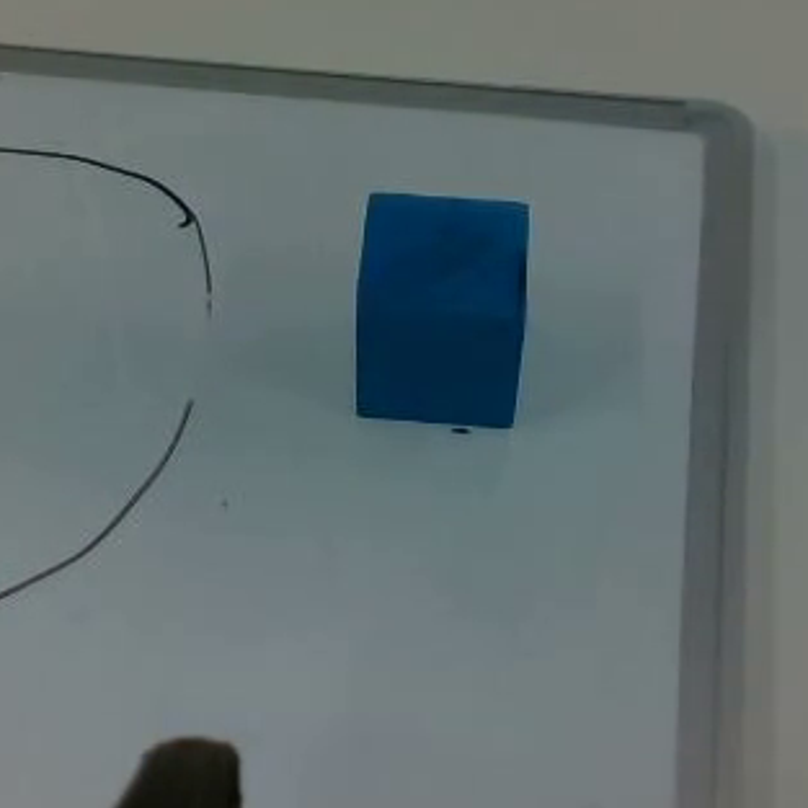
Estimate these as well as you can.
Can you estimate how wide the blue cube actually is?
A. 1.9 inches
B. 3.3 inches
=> A. 1.9 inches
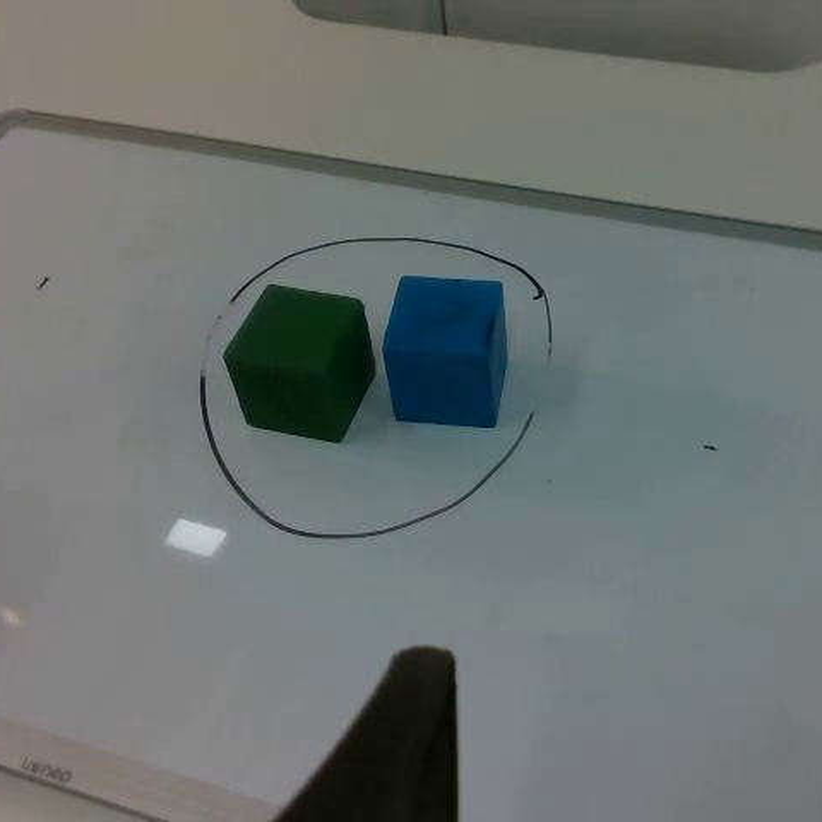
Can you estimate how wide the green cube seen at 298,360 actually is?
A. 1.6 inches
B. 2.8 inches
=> B. 2.8 inches
